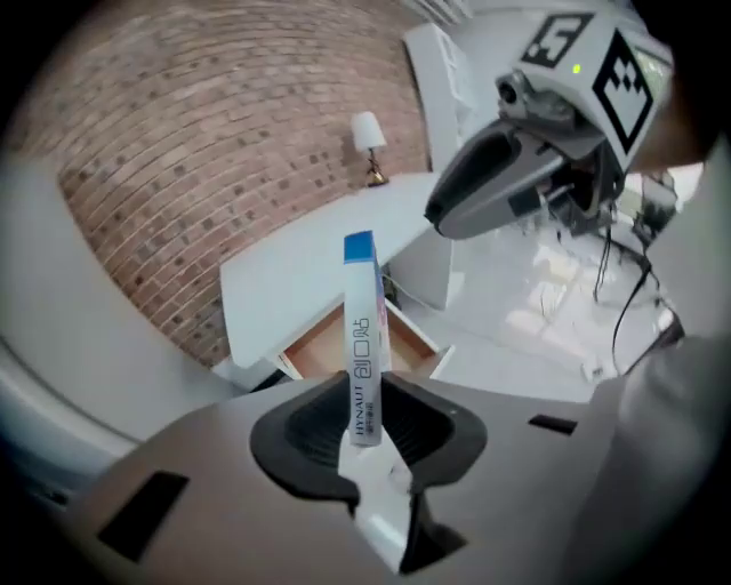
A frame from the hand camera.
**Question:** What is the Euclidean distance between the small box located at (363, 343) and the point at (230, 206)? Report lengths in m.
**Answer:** 0.777

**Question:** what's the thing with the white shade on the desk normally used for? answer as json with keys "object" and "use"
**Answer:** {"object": "table lamp", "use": "lighting up a room or desk"}

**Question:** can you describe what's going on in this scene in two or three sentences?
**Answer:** a gripper is holding a slim white box with a blue end, with an open drawer in a white desk behind it. a second gripper with black and white square tags reaches in from the upper right. the room has a brick-patterned wall, a small lamp on the desk and a shiny white floor.

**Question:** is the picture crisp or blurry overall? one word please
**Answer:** blurry

